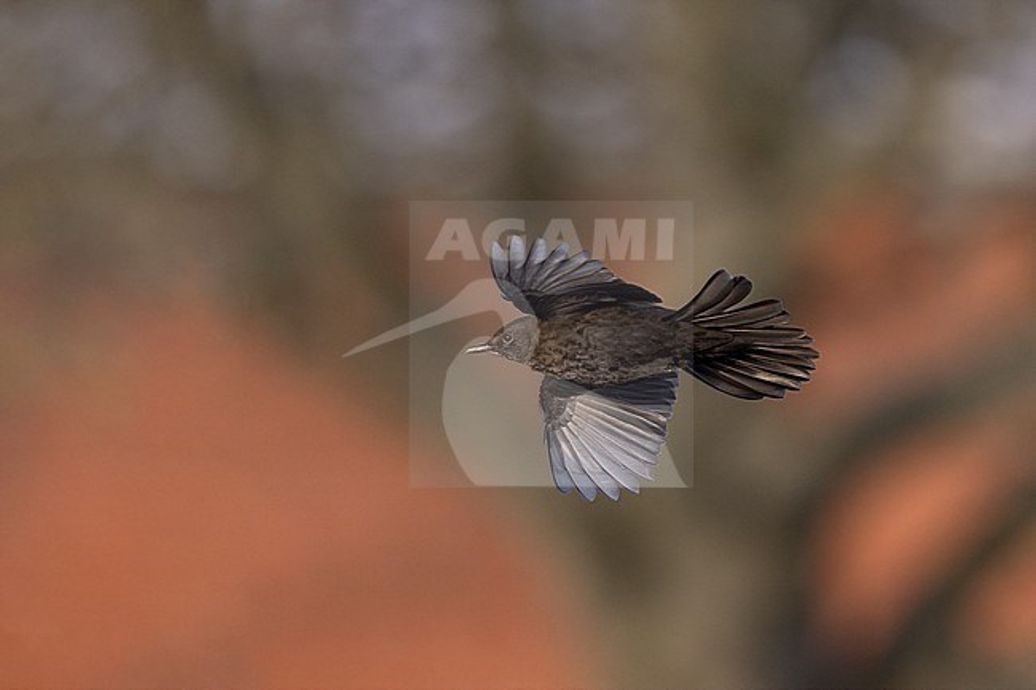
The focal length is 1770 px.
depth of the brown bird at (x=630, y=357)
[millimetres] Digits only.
1288

